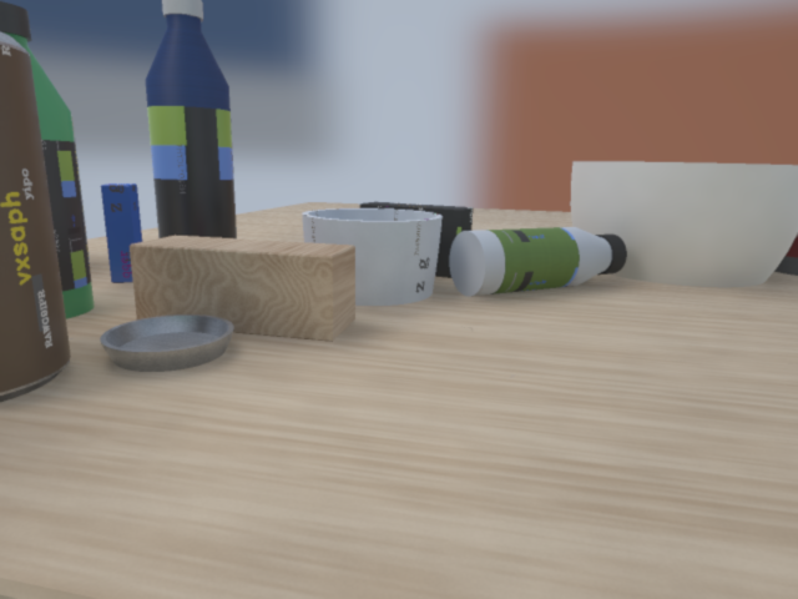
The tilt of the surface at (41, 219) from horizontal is 90 degrees.
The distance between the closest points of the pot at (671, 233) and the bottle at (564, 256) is 11mm.
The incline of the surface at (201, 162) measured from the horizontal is 90 degrees.
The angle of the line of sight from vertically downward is 76 degrees.
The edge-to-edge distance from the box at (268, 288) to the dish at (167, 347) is 6mm.
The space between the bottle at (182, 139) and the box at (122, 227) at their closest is 58mm.
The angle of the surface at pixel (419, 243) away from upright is 4 degrees.
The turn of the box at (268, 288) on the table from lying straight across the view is 12 degrees.
